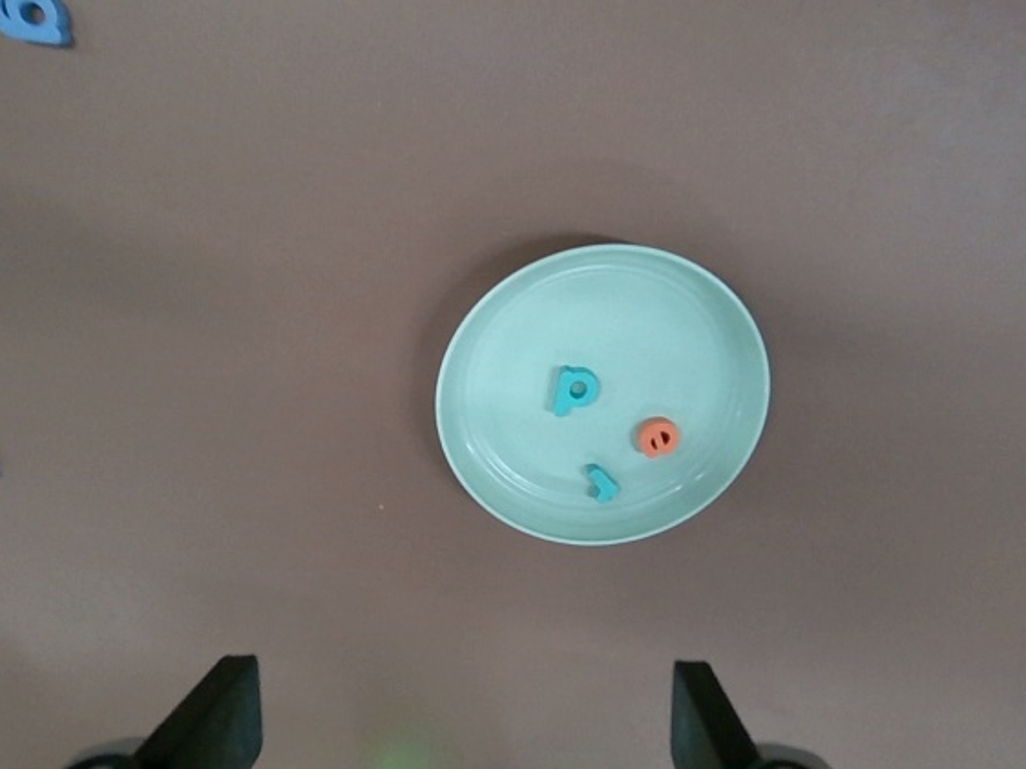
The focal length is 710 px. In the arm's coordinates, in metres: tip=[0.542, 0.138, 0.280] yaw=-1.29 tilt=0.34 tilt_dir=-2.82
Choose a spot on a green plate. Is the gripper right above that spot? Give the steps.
Green plate: pixel (634, 315)
Going straight down, the gripper lands at: (488, 320)
Offset right in the picture ≈ 0.085 m
Offset up in the picture ≈ -0.002 m
Picture right, in the arm's axes = (cos(yaw), sin(yaw)) = (cos(-1.29), sin(-1.29)) = (0.277, -0.961)
Picture up, in the arm's axes = (-sin(yaw), cos(yaw)) = (0.961, 0.277)
Move = offset right × picture right + offset up × picture up = 0.085 × (0.277, -0.961) + (-0.002) × (0.961, 0.277) = (0.022, -0.082) m
New position = tip + move = (0.542, 0.138) + (0.022, -0.082) = (0.564, 0.056) m
Length of the move = √(0.022² + (-0.082)²) = 0.085 m
Lined up (within 0.02 m)? 0.085 ≥ 0.02, so no
